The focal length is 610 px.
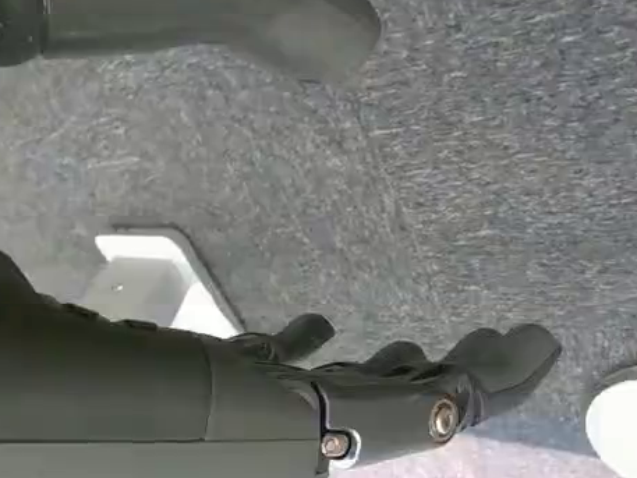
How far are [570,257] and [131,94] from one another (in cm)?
74.0

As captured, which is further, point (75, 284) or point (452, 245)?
point (75, 284)

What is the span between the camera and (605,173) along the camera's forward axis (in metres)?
0.685

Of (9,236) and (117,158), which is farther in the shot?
(9,236)

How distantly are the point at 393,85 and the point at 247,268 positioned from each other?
0.548m

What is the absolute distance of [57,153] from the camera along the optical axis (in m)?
1.278

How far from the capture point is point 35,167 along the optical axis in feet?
4.450

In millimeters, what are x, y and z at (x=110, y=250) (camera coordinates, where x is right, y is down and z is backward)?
(-445, 26, -1372)

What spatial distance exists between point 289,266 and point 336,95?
39.5cm

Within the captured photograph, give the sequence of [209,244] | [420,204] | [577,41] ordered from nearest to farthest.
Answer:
[577,41]
[420,204]
[209,244]

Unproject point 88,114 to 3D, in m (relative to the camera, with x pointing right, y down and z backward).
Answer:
(-0.406, -0.221, -1.140)

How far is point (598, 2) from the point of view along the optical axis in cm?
57.9

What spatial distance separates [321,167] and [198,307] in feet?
1.781

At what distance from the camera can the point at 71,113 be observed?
116.8 centimetres

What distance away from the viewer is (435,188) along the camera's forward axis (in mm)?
833

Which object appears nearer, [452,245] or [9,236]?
[452,245]

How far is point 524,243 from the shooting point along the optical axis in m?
0.811

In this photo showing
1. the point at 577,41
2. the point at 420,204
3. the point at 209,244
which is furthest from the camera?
the point at 209,244

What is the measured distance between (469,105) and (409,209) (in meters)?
0.203

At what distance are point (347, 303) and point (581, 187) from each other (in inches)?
19.90

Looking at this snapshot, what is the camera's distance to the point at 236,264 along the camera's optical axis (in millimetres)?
1204

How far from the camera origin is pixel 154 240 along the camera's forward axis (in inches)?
49.46

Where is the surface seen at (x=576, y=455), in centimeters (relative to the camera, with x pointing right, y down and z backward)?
(47.5, 39.9, -104.7)
